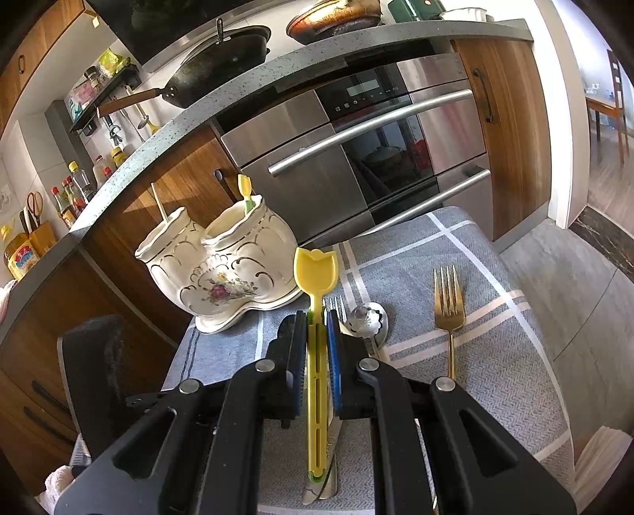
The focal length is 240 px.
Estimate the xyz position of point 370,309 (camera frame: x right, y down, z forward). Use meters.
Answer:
(0.052, 0.045, 0.217)

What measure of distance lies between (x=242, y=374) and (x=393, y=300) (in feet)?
0.591

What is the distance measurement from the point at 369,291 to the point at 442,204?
0.421m

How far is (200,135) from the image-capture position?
0.388 m

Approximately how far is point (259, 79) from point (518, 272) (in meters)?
0.942

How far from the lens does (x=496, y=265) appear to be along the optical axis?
0.186 metres

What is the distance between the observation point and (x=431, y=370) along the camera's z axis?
0.155 metres

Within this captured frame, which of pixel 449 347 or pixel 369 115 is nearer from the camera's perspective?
pixel 449 347

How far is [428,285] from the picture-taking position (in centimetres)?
21.6

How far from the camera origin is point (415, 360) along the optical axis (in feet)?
0.554

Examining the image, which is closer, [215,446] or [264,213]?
[215,446]

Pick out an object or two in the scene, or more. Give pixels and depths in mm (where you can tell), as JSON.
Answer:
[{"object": "silver fork", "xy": [336, 303]}, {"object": "silver spoon", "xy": [367, 319], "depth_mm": 211}, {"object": "cream flowered holder", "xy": [222, 269], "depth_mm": 238}, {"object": "green stem", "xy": [249, 206]}, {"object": "steel oven", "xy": [357, 157], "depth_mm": 471}, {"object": "gold fork", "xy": [447, 301], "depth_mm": 190}]

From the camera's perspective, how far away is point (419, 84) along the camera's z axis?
39.5 cm

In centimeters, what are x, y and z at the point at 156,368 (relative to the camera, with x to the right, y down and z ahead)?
(-44.8, 31.0, 53.9)

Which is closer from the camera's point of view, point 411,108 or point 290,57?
point 290,57

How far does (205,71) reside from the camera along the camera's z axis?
432 mm

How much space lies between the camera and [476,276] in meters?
0.192

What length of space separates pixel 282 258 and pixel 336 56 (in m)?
0.384
